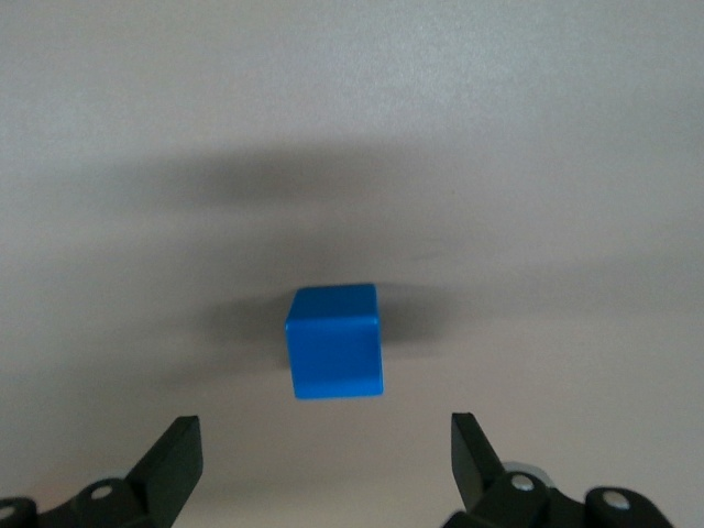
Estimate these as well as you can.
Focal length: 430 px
**Question:** teleop here, will the blue block fit between the pads at 3 inches open?
**Answer:** yep

**Question:** What distance is the blue block from the camera at?
**Answer:** Its depth is about 8.8 inches.

